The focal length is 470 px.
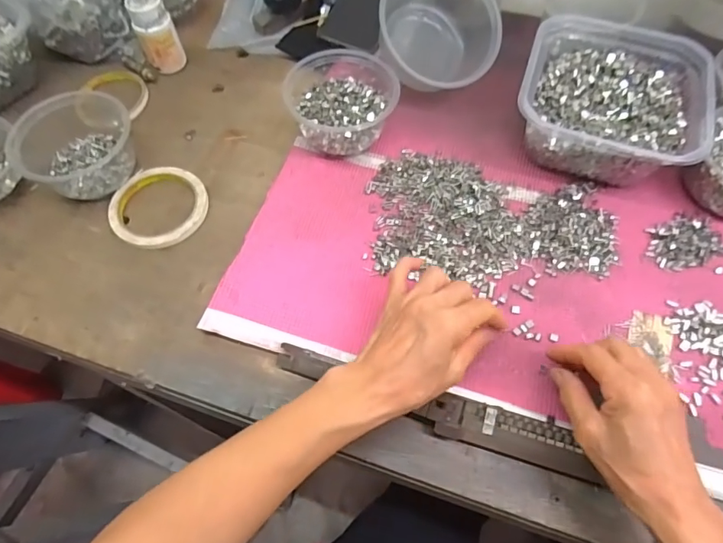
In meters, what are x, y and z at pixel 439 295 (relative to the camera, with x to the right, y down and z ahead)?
(0.060, 0.019, 0.361)

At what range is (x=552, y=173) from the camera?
1.629 ft

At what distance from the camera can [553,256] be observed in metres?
0.444

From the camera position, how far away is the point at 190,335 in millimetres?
429

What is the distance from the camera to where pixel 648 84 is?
18.90 inches

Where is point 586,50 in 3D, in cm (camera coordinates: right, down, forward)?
(24.4, -24.0, 50.6)

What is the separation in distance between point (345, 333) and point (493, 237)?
0.171 m

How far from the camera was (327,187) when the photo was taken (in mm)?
492

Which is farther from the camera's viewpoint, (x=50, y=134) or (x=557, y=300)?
(x=50, y=134)

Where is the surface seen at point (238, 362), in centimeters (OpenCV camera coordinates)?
(-11.1, 8.1, 41.9)

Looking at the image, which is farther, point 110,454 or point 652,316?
point 110,454

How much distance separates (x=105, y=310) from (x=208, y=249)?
0.109 meters

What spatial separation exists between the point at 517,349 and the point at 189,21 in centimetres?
60.4

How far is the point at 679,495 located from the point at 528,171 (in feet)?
1.070

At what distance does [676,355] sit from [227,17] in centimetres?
64.2

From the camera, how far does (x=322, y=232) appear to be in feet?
1.530

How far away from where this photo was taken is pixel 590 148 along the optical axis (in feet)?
1.455

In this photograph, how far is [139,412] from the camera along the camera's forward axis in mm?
1018

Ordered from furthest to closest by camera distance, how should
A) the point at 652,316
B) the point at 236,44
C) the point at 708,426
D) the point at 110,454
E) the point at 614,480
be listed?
the point at 110,454
the point at 236,44
the point at 652,316
the point at 708,426
the point at 614,480

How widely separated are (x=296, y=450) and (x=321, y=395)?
40mm

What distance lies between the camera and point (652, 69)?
48.6cm

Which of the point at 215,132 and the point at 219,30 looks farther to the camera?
the point at 219,30

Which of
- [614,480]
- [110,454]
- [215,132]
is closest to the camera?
[614,480]
